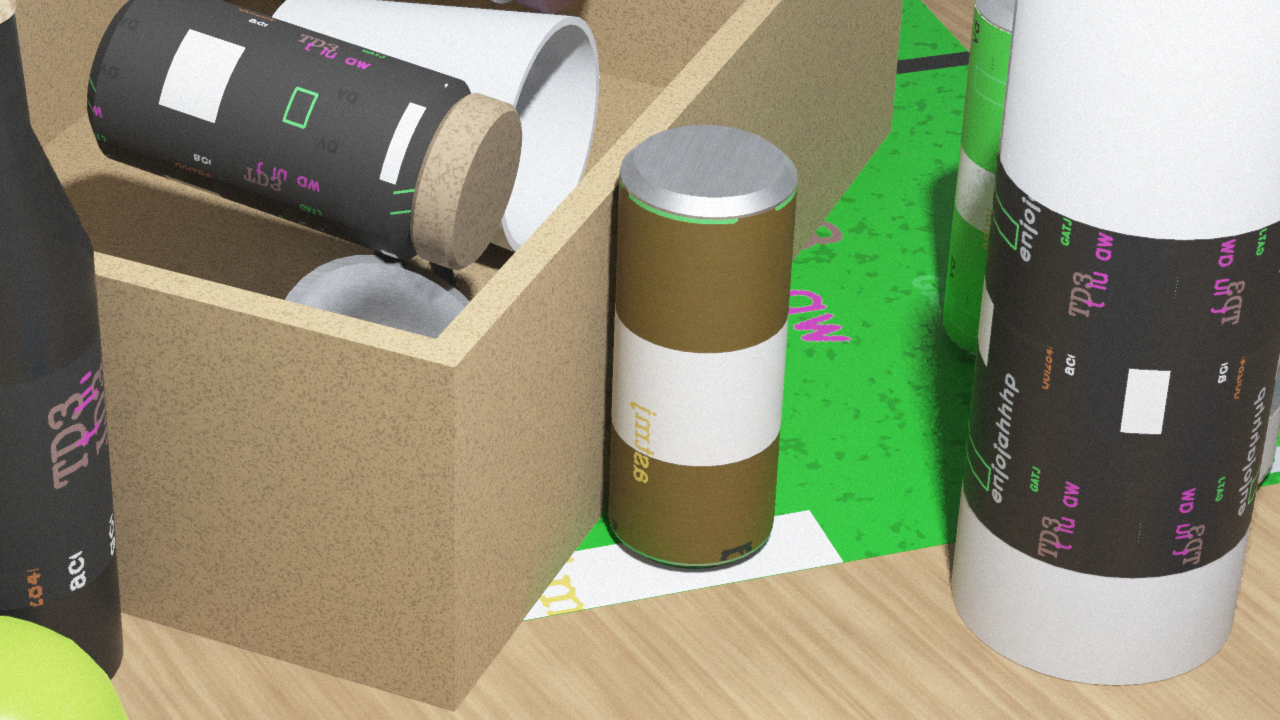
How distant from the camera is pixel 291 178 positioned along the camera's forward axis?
3.130 ft

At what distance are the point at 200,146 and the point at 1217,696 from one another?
0.361 meters

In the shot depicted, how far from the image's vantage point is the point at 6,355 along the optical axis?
81.0 cm

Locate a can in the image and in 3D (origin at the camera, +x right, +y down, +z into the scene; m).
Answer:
(700,343), at (0.018, -0.005, 0.898)

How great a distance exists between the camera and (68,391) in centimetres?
82.8

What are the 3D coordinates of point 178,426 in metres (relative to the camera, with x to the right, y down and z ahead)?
(-0.134, 0.019, 0.872)

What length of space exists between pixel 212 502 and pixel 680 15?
39.0 cm

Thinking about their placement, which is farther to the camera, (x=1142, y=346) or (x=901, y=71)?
(x=901, y=71)

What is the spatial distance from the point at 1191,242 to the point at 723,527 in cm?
18.8

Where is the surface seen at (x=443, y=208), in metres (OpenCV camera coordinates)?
(-0.061, -0.047, 0.941)

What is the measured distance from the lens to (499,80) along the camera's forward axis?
1048mm

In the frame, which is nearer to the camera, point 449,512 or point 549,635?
point 449,512

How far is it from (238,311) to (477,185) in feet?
0.442

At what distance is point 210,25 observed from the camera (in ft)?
3.171

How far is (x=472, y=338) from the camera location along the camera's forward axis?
83.3 centimetres

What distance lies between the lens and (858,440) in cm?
101.2

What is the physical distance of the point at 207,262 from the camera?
1090 mm

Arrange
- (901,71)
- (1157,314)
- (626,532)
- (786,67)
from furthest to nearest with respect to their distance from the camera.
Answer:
(901,71)
(786,67)
(626,532)
(1157,314)
